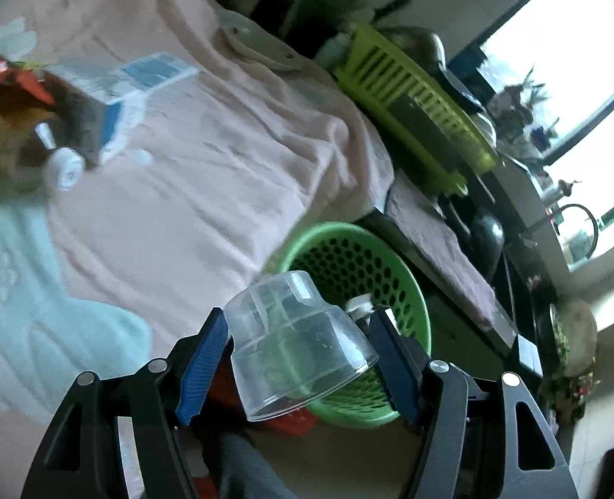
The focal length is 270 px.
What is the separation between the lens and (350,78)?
0.445 metres

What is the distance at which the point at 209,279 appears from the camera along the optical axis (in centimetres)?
19.6

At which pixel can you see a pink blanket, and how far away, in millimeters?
(210, 160), 243 millimeters

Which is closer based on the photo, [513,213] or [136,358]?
[136,358]

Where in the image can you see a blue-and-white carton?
[137, 82]

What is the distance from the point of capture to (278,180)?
28.2 centimetres

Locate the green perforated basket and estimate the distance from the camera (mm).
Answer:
(383,263), 412 mm

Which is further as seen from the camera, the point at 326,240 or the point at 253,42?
the point at 253,42

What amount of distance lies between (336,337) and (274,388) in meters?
0.033

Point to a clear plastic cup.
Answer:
(297, 346)

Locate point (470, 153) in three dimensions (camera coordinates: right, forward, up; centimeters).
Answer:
(34.3, 45.3, 19.7)

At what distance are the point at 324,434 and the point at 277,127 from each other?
31.51 inches

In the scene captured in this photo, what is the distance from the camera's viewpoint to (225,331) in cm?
11.3

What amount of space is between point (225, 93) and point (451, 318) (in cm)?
57.7

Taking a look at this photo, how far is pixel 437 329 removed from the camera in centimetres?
52.4

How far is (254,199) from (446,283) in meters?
0.365

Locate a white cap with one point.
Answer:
(65, 168)

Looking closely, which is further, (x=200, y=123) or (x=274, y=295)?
(x=200, y=123)

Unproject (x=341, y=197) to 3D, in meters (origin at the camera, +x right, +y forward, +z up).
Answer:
(0.049, 0.365, 0.072)

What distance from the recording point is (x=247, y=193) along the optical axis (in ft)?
0.822

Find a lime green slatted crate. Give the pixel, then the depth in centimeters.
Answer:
[418,97], 41.7 centimeters

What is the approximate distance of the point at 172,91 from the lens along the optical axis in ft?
0.734

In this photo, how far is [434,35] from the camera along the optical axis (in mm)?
368
